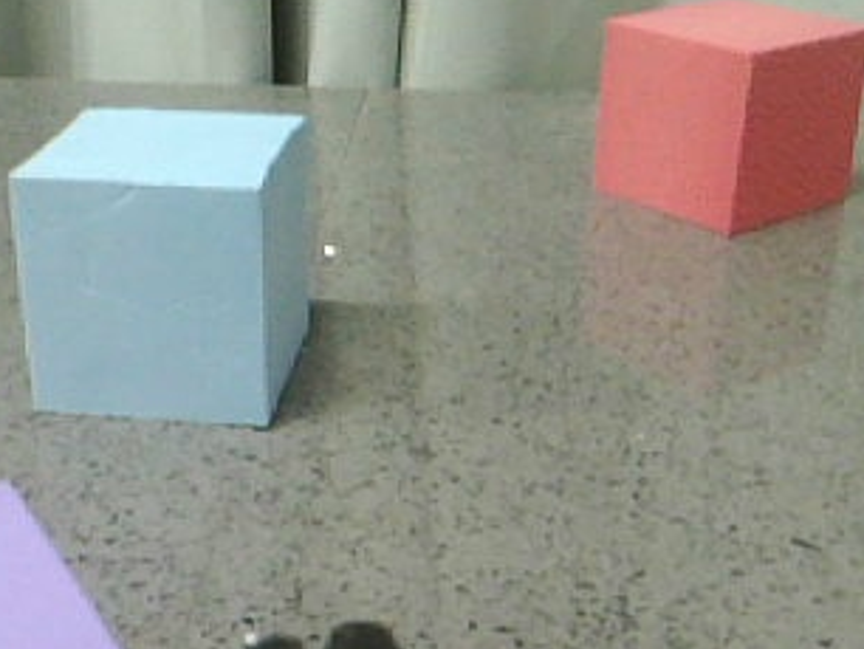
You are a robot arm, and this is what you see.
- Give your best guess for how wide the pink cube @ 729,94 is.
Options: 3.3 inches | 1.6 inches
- 3.3 inches
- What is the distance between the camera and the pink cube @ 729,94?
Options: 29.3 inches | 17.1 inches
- 17.1 inches
